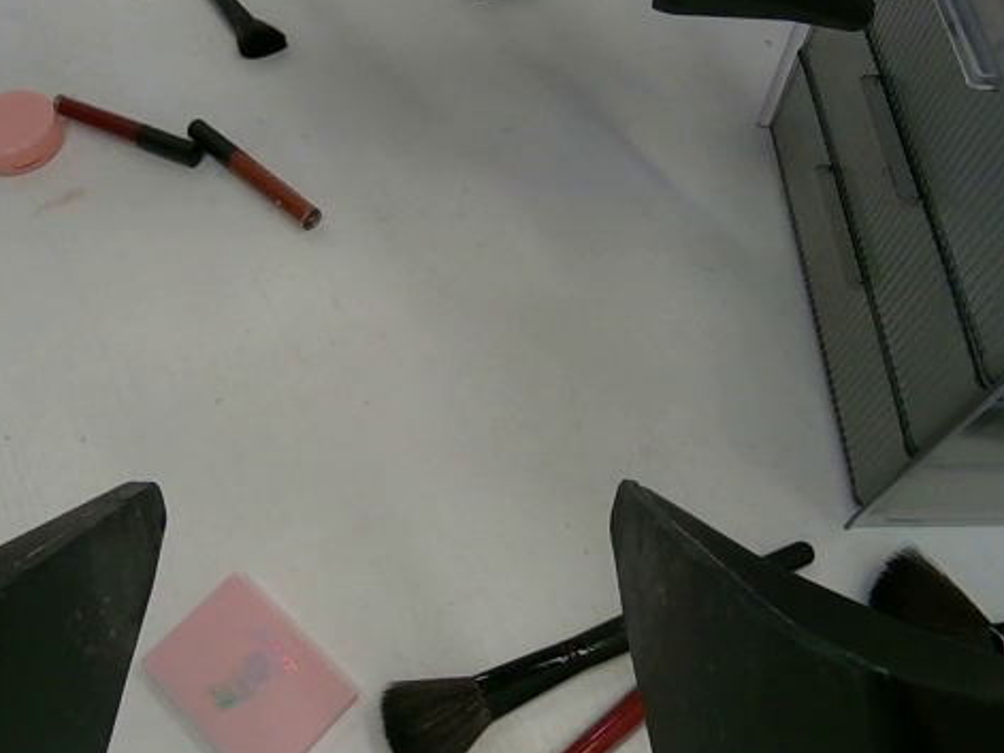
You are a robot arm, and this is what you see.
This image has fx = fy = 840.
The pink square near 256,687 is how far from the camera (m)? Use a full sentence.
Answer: The camera sees the pink square near 256,687 at a depth of 0.34 metres.
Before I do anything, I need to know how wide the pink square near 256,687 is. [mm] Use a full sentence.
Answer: The real width of the pink square near 256,687 is roughly 74 millimetres.
